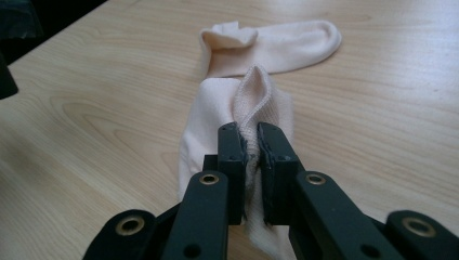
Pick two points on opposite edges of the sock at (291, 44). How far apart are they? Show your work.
Actual size: about 12.5 cm
Edge pixels: (202, 51), (340, 41)
Size in the image = sqrt((340 - 202)^2 + (51 - 41)^2) = 138 px
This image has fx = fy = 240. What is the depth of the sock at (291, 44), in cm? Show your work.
Depth = focal length * actual size / size in the image = 240 * 12.5 / 138 = 21.7 cm
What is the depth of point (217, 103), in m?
0.115
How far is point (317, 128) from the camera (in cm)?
17.0
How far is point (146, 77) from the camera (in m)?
0.255
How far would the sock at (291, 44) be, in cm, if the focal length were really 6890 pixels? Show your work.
Depth = focal length * actual size / size in the image = 6890 * 12.5 / 138 = 624.1 cm
